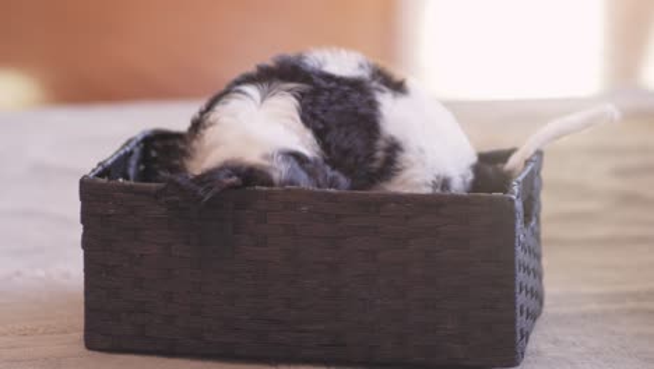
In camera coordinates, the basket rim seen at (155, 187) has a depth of 103.1cm.
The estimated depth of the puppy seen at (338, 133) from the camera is 106.7cm.
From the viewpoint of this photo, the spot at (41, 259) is 131.3cm away.
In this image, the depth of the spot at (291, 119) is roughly 106.9cm.
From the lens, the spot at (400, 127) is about 107.8cm away.
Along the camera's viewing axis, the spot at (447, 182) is 108.9cm out.
